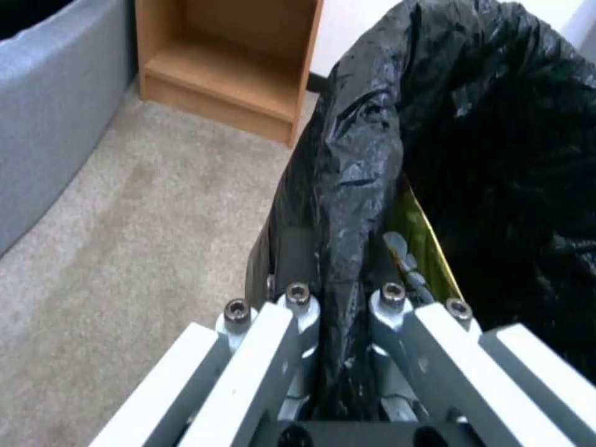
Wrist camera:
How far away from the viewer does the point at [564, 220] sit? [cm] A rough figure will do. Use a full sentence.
The point at [564, 220] is at a depth of 20 centimeters.
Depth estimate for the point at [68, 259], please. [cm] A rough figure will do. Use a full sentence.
Measured from the camera, the point at [68, 259] is 46 centimeters away.
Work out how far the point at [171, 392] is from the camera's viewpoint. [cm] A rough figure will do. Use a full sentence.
Along the camera's viewing axis, the point at [171, 392] is 6 centimeters out.
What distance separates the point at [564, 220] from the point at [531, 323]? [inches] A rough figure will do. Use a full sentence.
As the crow flies, the point at [564, 220] to the point at [531, 323] is 2 inches.
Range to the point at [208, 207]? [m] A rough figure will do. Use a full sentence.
The estimated depth of the point at [208, 207] from the camera is 0.60 meters.
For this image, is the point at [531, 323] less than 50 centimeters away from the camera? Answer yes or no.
yes
